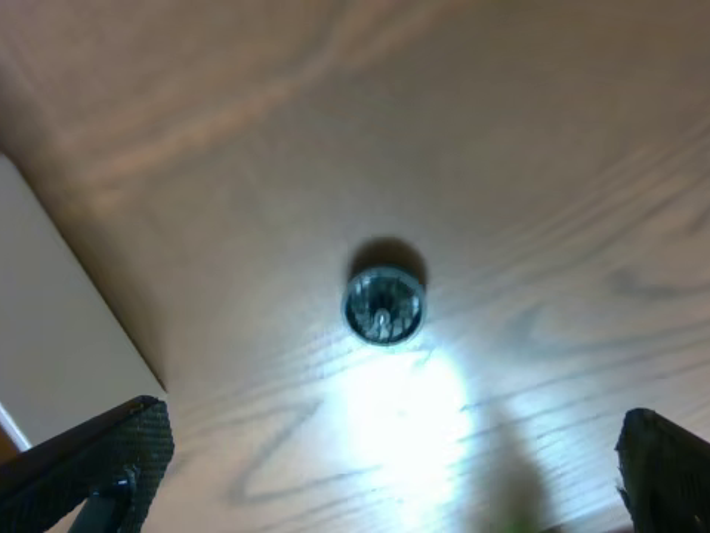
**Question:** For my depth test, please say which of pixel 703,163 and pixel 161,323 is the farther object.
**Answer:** Pixel 161,323.

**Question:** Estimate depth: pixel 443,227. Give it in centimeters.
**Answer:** Approx. 29.3 cm.

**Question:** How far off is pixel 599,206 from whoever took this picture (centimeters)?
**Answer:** Approx. 27.8 cm.

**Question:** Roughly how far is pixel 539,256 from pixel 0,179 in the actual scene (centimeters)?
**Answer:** Approx. 31.8 cm.

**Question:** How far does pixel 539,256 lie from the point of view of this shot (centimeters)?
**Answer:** Approx. 29.0 cm.

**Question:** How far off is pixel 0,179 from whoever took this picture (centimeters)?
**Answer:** Approx. 28.6 cm.

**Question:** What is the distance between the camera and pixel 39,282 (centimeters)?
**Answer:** Approx. 27.3 cm.

